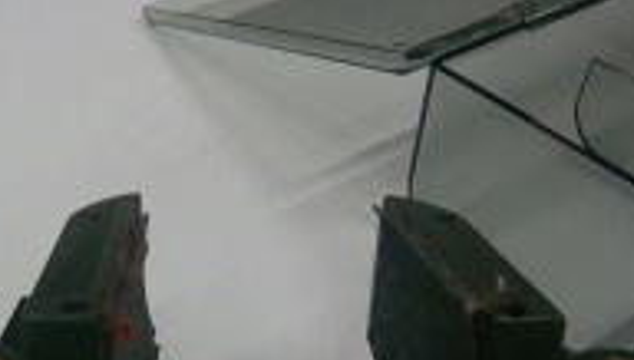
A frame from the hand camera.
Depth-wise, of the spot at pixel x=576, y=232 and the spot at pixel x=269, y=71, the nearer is the spot at pixel x=576, y=232.
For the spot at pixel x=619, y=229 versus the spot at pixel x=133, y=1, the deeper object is the spot at pixel x=133, y=1.
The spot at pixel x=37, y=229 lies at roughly seven inches from the camera.
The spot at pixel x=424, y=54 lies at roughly six inches from the camera.
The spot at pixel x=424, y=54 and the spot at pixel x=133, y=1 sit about six inches from each other.
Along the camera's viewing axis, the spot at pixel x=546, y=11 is seven inches out.
